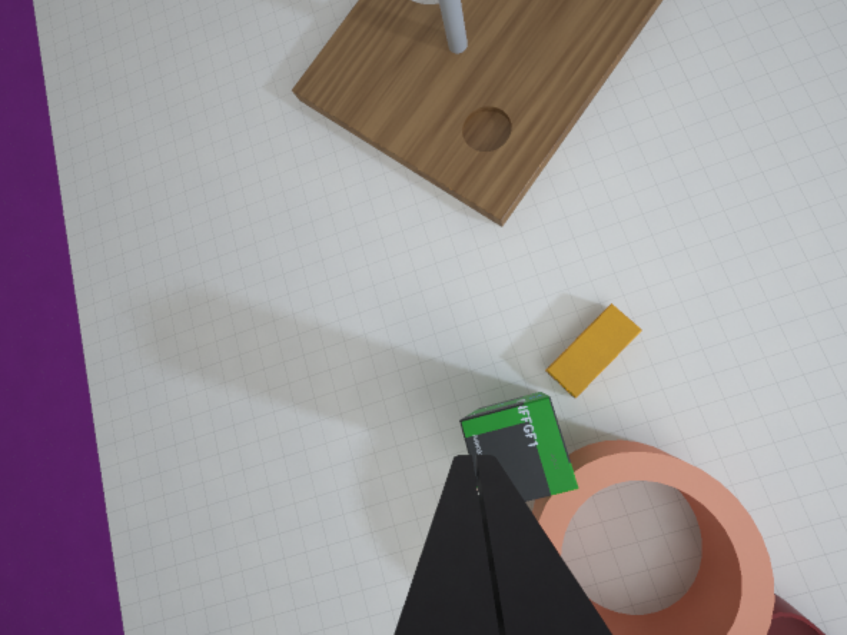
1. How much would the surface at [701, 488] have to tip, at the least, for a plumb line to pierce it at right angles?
0°
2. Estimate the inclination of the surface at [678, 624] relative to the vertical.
0°
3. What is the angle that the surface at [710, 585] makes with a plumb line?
0°
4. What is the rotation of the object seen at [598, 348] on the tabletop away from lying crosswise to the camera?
44°
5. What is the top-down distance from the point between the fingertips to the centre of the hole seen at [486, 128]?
7.0 inches
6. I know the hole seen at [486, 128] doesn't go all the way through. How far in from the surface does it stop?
0.2 inches
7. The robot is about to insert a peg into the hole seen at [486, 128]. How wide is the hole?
1.2 inches
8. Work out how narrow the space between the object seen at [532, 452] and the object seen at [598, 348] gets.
0.4 inches
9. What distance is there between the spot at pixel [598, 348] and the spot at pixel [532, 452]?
4.1 inches
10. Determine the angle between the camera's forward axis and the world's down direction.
13°
